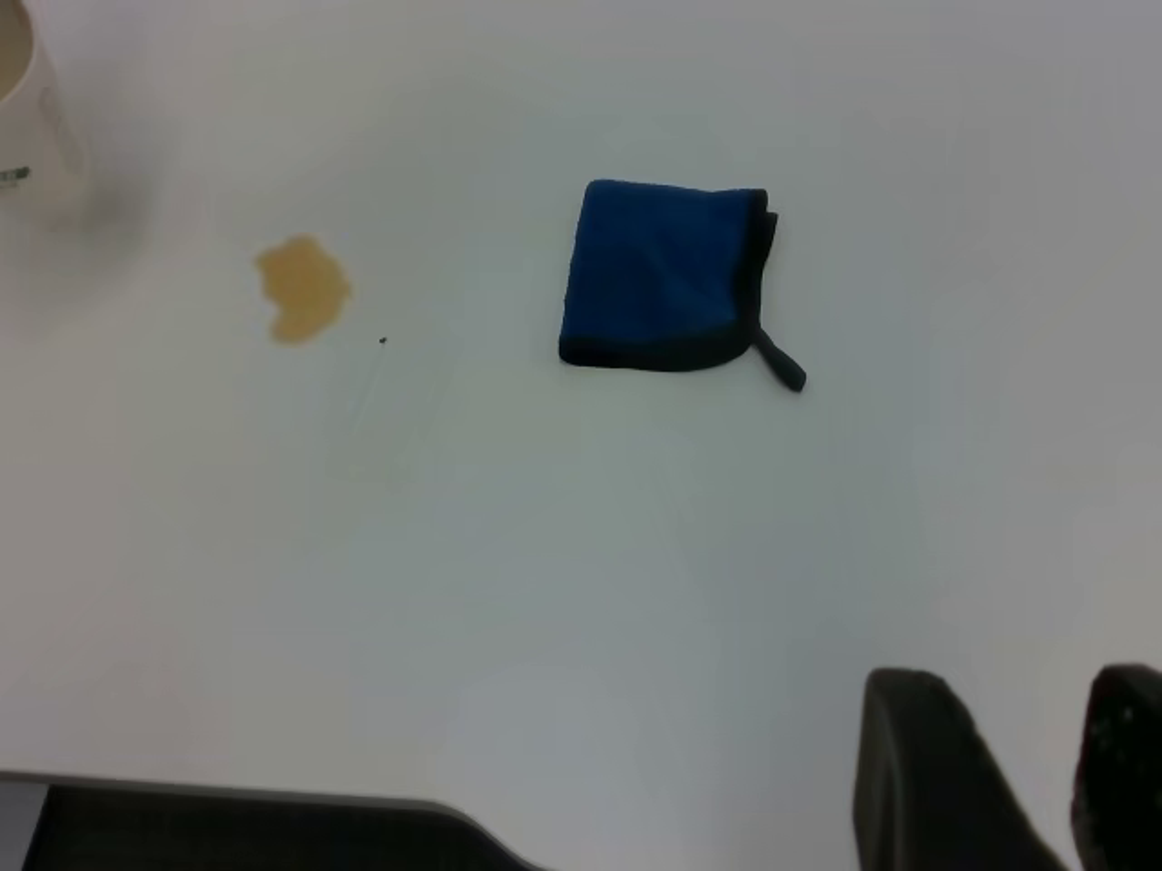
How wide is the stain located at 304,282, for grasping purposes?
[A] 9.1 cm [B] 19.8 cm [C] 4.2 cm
C

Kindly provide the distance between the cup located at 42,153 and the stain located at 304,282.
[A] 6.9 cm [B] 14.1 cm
B

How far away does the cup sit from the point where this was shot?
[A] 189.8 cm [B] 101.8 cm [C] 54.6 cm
C

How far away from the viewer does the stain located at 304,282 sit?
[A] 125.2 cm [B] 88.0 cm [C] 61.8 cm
C

